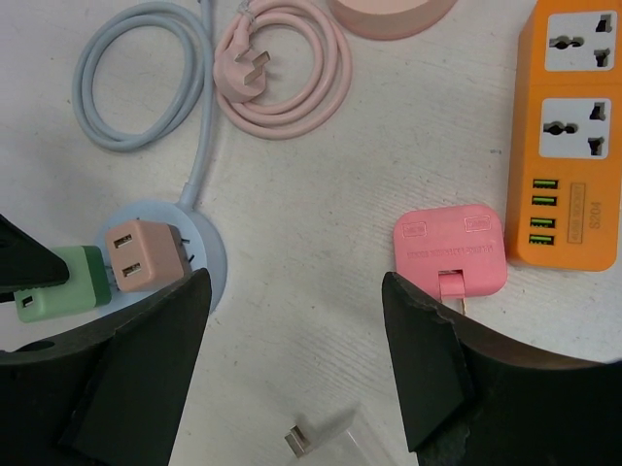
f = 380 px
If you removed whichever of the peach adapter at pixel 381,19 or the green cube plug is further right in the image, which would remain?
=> The green cube plug
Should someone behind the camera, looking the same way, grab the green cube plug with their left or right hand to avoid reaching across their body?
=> Left
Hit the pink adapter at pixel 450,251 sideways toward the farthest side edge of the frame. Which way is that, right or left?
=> Left
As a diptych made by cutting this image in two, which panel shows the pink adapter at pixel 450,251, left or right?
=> Right
